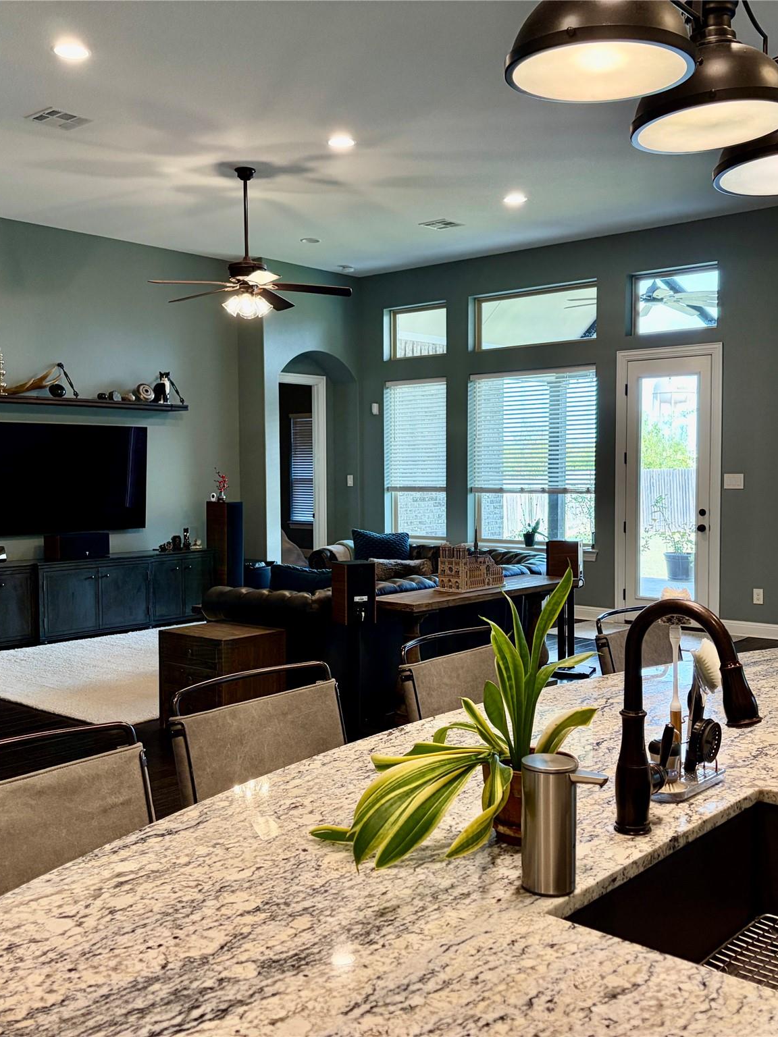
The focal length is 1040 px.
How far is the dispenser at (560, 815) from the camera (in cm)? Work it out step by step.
Opposite edges: (561, 752), (562, 896)
Physical span ≈ 19.7 cm
Apparent span = √((562 - 561)² + (896 - 752)²) = 144 px
Distance from the camera = focal length × physical span / apparent span = 1040 × 19.7 / 144 = 142.3 cm
